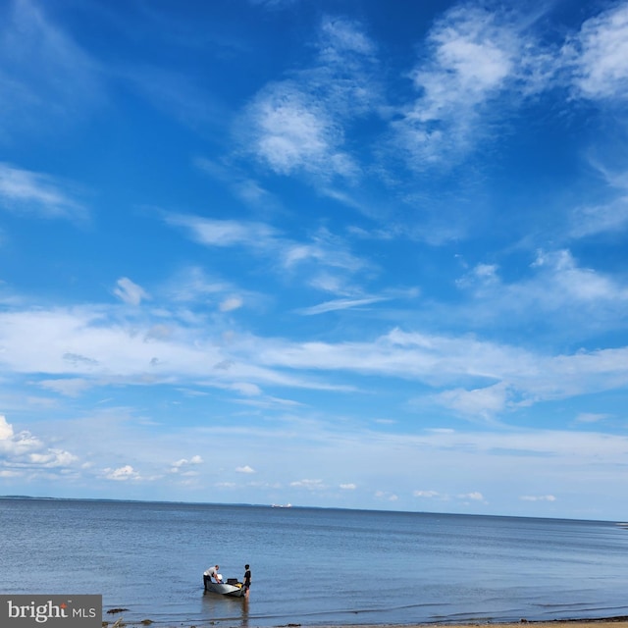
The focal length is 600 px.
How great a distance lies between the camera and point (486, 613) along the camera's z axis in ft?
113

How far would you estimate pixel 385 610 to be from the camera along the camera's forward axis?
34531 mm

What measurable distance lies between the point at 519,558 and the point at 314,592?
146ft

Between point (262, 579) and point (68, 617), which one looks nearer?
point (68, 617)

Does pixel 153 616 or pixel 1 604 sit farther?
pixel 153 616

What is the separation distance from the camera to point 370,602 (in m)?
36.8

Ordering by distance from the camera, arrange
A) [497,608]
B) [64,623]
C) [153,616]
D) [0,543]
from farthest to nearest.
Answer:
[0,543]
[497,608]
[153,616]
[64,623]

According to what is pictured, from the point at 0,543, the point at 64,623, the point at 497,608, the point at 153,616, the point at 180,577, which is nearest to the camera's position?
the point at 64,623

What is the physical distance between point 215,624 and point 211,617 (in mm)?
2160

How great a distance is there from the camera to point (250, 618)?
31422 millimetres

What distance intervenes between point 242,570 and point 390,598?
17.4 metres

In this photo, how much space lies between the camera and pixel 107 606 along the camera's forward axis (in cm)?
3272

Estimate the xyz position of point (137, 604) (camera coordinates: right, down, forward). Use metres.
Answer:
(-9.83, 16.24, 33.50)

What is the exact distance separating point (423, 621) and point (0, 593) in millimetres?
23610

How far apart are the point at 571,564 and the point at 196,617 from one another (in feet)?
180

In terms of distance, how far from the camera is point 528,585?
47.9 metres

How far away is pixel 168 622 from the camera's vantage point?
29297mm

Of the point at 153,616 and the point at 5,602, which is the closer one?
the point at 5,602

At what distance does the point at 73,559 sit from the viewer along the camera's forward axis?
53312mm

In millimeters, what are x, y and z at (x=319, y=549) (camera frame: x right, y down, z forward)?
(684, 29776, 76062)

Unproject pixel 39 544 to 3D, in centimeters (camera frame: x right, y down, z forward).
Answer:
(-3092, 2594, 6769)

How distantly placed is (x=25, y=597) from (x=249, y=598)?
82.0 feet

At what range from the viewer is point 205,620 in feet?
99.8
